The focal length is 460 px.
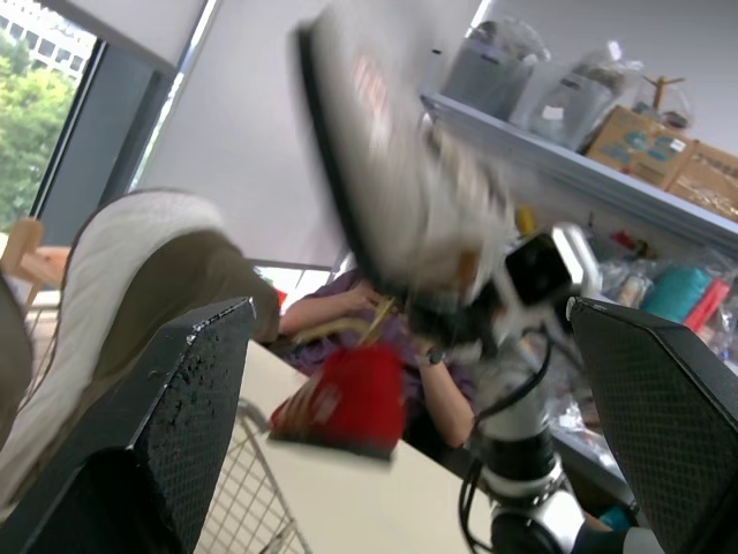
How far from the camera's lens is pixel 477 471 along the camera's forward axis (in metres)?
0.392

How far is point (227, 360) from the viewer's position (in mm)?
86

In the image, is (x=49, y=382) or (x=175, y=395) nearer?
(x=175, y=395)

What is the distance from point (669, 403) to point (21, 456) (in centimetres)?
29.4

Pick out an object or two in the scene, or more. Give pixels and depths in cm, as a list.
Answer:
- seated person (447,398): 103.3 cm

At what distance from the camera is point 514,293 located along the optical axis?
10.58 inches

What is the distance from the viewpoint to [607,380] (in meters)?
0.088

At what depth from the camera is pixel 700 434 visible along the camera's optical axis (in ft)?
0.206

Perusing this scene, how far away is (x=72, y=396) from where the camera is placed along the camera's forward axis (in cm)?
23.7

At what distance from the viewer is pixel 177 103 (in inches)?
40.17

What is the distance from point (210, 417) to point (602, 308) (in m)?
0.079

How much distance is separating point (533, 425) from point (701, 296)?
3.991 feet

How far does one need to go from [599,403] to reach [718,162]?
5.366ft

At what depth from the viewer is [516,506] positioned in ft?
1.203

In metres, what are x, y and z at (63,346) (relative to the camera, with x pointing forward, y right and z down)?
(0.238, -0.163, 0.037)

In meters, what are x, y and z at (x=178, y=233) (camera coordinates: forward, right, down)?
(0.239, -0.102, -0.023)

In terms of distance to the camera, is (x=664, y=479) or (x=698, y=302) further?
(x=698, y=302)

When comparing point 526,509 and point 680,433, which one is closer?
point 680,433
